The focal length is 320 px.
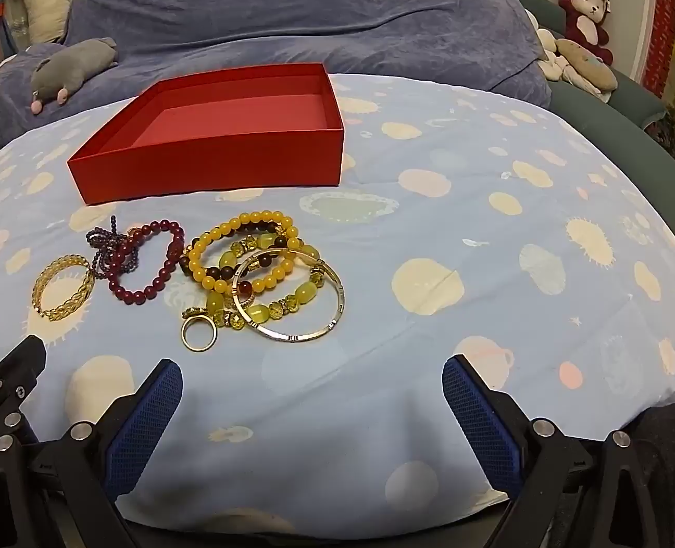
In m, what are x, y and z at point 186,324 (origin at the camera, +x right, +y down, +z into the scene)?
(-0.083, 0.028, 0.162)

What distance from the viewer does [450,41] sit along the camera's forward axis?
3.022 ft

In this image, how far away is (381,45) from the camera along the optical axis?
3.085 feet

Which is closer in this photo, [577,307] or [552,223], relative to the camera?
[577,307]

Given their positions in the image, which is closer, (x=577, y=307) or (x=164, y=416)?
(x=164, y=416)

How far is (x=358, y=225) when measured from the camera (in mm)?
224

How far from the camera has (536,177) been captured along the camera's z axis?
0.980ft

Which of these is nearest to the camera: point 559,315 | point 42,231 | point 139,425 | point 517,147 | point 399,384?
point 139,425

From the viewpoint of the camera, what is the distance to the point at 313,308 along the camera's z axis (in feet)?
0.584

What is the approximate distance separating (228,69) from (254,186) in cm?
23.3

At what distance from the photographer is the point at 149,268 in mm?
189

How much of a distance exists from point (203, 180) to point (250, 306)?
0.403ft

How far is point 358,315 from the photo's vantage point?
0.176 m

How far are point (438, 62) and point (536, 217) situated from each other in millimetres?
887

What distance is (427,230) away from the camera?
22.5 cm

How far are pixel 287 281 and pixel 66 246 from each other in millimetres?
194

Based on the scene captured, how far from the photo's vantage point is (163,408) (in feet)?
0.297

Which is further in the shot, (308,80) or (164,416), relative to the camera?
(308,80)

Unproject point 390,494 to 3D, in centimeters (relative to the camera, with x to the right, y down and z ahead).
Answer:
(2.5, 9.5, 11.5)

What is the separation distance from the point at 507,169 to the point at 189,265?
1.039 feet

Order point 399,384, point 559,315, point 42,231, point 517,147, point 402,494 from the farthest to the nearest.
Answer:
point 517,147
point 42,231
point 559,315
point 399,384
point 402,494

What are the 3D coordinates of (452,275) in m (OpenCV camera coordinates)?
(0.074, 0.001, 0.198)
